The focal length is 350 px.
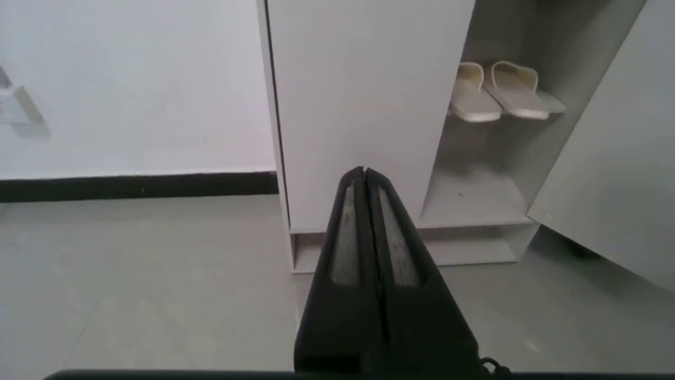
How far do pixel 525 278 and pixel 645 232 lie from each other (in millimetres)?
240

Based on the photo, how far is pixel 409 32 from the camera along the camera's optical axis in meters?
0.394

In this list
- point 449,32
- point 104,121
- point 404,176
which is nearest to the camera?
point 449,32

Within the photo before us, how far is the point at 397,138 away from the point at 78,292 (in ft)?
2.202

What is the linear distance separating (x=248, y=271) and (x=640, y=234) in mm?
672

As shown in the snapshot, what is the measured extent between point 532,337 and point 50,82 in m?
1.020

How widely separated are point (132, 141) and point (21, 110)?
7.52 inches

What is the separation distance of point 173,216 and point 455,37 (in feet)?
2.269

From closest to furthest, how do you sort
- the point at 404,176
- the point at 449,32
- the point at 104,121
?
the point at 449,32, the point at 404,176, the point at 104,121

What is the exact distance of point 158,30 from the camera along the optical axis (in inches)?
23.98

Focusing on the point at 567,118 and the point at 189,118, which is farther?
the point at 189,118

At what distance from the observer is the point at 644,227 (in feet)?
1.676

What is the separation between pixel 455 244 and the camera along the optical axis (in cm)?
73.9

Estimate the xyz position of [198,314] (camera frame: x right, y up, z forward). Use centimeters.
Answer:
(-25.1, -22.2, 64.1)

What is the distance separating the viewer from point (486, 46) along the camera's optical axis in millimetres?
669

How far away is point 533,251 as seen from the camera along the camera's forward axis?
759 millimetres

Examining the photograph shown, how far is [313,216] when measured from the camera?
0.573 metres

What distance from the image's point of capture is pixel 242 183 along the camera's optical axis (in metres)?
0.832

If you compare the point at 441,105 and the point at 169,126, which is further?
the point at 169,126

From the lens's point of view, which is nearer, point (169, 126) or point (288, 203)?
point (288, 203)

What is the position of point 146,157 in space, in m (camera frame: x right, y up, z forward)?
(-0.424, 0.082, 0.781)

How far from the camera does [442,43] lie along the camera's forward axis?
407mm

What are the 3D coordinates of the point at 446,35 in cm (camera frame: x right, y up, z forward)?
(13.1, 18.5, 40.2)
